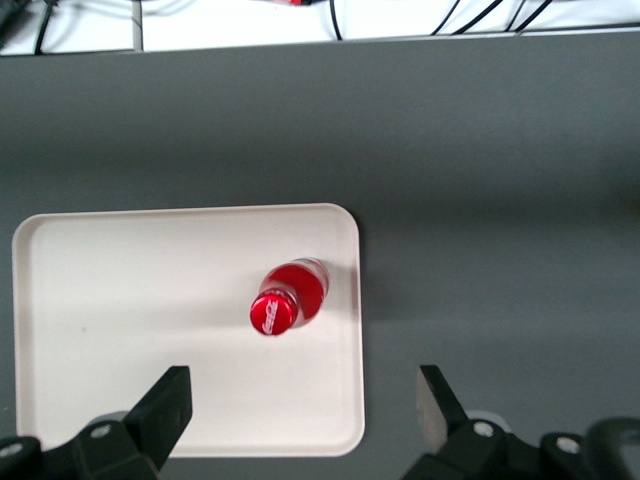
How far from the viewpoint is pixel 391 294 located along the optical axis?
41.2 centimetres

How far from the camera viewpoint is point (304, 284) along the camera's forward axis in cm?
28.6

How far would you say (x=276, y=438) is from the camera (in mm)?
414

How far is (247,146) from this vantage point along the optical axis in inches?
16.39

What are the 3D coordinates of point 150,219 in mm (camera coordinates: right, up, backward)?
(-190, 23, -419)

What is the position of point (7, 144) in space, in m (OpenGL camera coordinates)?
(-0.354, 0.107, -0.426)

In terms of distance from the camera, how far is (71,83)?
0.42 meters

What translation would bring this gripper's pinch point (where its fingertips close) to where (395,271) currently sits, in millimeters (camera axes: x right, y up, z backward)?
(85, 20, -256)

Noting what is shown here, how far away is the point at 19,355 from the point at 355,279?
381 millimetres

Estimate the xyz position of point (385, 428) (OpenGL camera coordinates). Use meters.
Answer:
(0.065, -0.202, -0.412)

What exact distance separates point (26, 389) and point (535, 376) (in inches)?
21.86

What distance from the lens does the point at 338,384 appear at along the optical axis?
1.351 ft

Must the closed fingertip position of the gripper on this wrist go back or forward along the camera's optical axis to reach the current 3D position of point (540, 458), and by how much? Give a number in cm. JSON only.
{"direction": "back", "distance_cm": 6.5}

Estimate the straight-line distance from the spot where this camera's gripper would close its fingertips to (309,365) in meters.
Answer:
0.27

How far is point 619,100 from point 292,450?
1.677 ft

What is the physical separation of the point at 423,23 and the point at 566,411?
44.4 cm

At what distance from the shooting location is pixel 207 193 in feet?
1.37

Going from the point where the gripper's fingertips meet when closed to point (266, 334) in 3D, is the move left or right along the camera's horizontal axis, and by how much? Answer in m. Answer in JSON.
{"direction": "left", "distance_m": 0.026}

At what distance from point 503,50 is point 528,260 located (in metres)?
0.23

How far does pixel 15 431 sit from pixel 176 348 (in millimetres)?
204

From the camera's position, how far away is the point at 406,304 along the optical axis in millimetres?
411

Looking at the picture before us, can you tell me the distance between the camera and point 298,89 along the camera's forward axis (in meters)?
0.41
